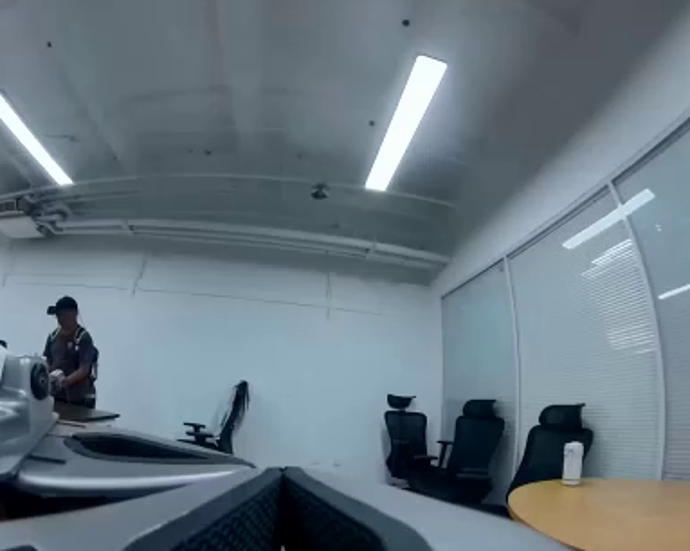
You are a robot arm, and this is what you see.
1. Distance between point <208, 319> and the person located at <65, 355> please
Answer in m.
Around 1.54 m
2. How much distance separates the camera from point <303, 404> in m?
Around 2.66 m
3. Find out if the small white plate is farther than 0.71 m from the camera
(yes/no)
No small white plate visible
